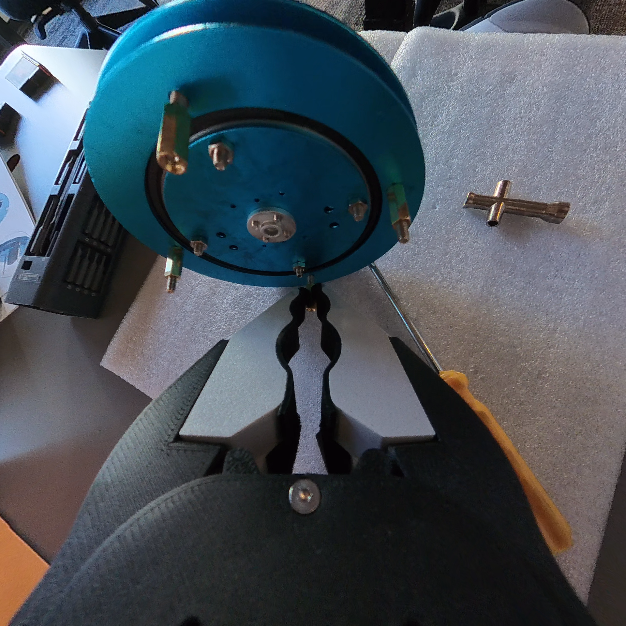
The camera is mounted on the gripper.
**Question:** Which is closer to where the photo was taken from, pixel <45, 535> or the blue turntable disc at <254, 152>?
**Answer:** The blue turntable disc at <254, 152>.

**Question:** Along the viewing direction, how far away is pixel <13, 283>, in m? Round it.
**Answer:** Roughly 0.18 m.

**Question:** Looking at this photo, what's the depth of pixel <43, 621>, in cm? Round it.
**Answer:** Roughly 4 cm.

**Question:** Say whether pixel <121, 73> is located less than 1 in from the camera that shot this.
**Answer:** No.

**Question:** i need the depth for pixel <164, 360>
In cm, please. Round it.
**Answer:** Roughly 18 cm.

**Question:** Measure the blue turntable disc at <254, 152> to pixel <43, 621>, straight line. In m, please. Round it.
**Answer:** Roughly 0.10 m.

